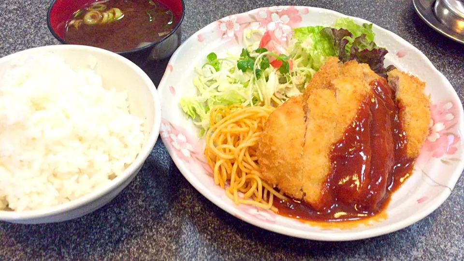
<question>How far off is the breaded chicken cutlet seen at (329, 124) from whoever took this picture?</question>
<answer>about 34.6 cm</answer>
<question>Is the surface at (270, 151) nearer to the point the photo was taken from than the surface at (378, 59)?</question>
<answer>yep</answer>
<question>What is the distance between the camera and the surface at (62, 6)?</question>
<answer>about 35.9 cm</answer>
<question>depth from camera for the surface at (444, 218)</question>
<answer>about 33.7 cm</answer>
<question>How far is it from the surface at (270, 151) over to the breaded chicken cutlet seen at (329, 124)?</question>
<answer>about 5.4 cm</answer>
